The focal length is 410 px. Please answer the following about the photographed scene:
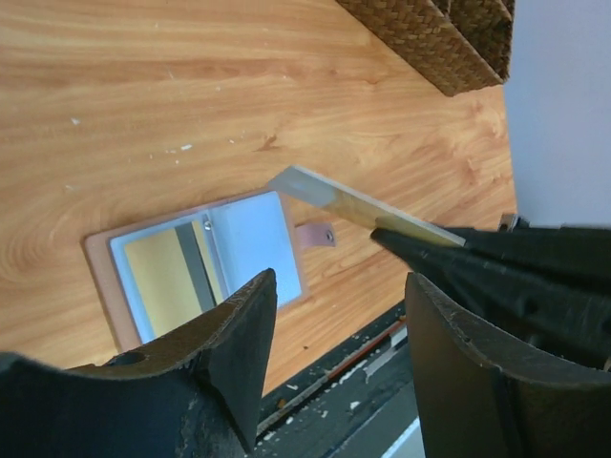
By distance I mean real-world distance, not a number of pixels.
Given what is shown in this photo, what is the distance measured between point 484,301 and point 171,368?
0.535ft

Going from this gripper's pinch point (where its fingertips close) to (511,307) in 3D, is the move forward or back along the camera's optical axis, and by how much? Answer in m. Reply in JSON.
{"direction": "forward", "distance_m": 0.032}

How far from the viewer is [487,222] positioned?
2.063 feet

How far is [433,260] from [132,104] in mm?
218

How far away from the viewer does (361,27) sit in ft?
1.413

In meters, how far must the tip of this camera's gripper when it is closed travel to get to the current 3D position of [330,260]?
0.253

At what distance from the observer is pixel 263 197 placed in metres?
0.341

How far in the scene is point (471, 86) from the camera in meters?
0.503

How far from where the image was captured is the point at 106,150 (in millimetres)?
272

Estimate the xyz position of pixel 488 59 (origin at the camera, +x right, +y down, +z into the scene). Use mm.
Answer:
(238, -221, 517)

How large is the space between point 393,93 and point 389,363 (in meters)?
0.309

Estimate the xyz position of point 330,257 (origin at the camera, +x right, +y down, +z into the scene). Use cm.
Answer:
(2.5, 2.7, 40.1)

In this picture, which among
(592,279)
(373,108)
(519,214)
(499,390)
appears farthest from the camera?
(519,214)

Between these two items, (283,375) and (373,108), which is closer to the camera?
(283,375)

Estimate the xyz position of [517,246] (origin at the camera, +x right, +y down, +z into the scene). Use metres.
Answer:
(0.100, 0.008, 0.185)

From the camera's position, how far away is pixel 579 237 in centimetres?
17.3

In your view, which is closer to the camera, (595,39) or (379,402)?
(379,402)

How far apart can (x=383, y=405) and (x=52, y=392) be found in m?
0.463

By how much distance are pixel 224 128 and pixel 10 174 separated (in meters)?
0.140

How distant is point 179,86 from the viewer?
303mm

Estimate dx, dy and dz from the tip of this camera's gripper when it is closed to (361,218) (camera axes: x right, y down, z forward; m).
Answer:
(0.016, -0.025, 0.062)

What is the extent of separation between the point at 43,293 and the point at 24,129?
0.093m

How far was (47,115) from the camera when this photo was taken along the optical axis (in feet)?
0.825

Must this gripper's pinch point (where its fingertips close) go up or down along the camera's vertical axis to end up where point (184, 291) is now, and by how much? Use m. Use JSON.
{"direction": "down", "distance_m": 0.025}

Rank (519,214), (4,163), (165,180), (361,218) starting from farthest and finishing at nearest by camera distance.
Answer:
1. (519,214)
2. (165,180)
3. (4,163)
4. (361,218)

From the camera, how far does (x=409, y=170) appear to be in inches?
19.20

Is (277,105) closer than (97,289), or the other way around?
(97,289)
